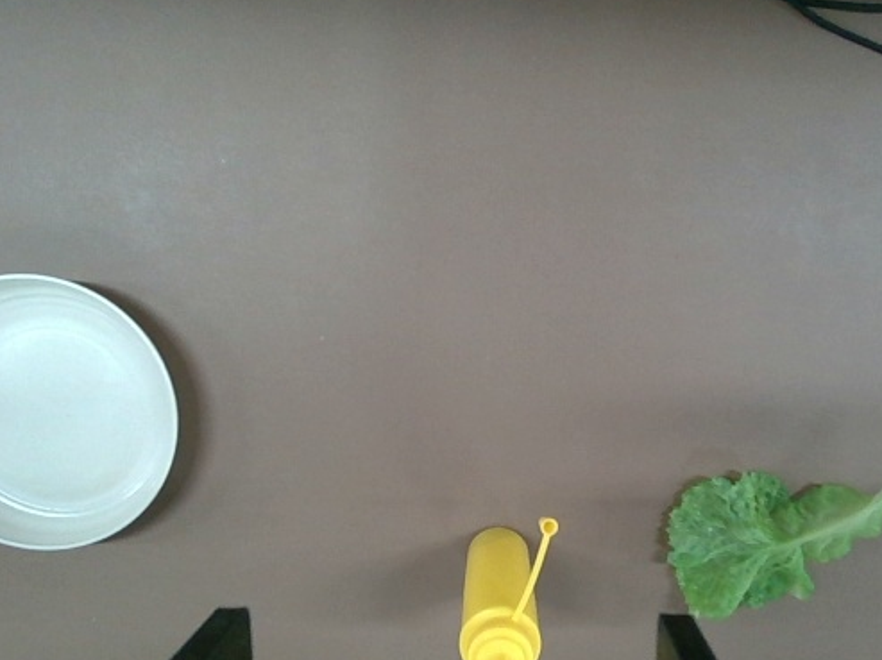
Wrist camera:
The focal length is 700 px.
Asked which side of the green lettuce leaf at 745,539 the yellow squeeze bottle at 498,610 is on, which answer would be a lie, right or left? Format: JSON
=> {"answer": "right"}
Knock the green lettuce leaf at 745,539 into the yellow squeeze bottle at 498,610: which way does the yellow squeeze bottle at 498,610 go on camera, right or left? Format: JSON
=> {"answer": "left"}
